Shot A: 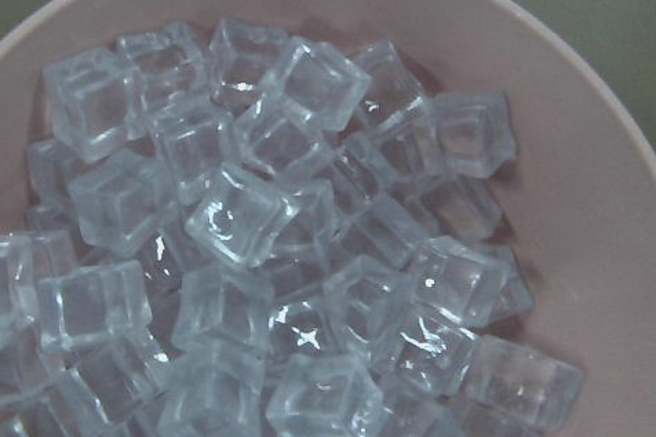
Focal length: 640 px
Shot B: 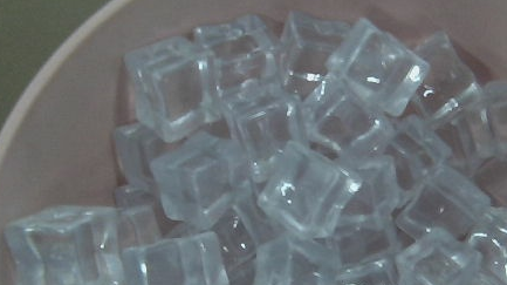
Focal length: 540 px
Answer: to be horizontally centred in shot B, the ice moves left.
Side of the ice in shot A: right.
